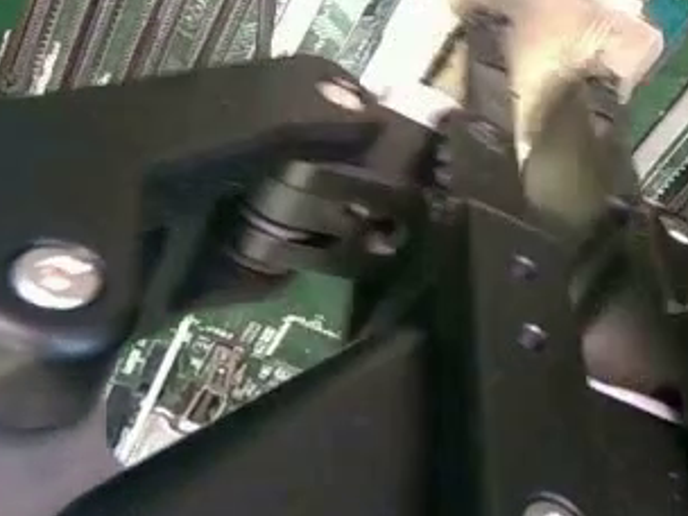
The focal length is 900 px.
> Tell which is farther away: the spot at (648, 279) or the spot at (385, 483).
The spot at (648, 279)
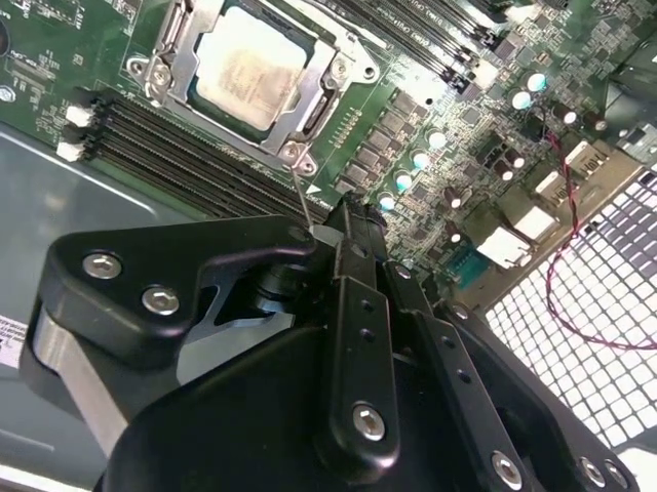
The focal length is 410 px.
> Tell which is farther away: the spot at (168, 373) or the spot at (395, 132).
The spot at (395, 132)
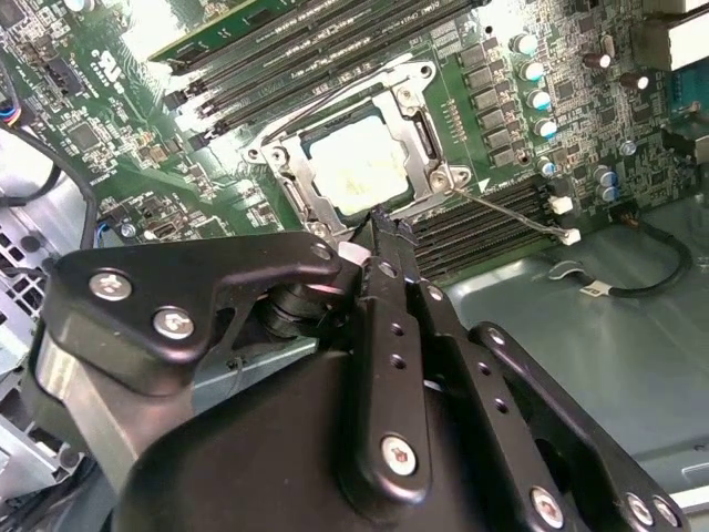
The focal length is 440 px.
> Tell which is farther away: the spot at (499, 372) or the spot at (63, 333).
The spot at (499, 372)
